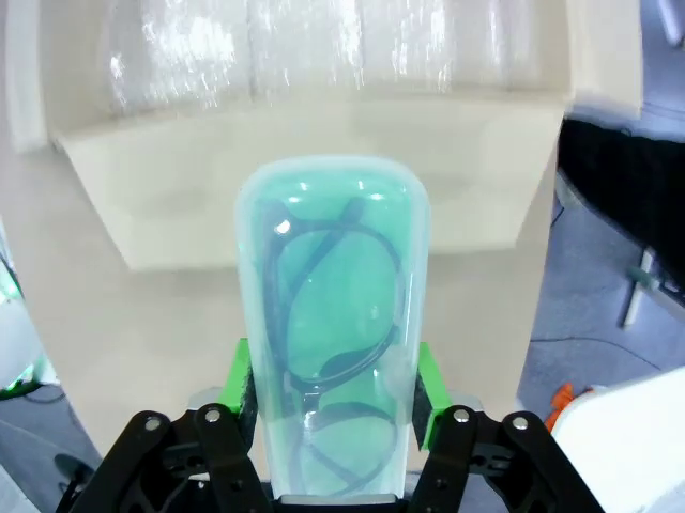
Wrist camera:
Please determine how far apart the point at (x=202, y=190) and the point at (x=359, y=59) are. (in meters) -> 0.162
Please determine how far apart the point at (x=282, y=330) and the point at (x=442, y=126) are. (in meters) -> 0.170
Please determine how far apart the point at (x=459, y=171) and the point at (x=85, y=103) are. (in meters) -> 0.284
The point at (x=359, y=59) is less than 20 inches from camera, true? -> Yep.
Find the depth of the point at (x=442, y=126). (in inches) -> 8.8
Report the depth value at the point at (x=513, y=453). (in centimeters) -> 8.7
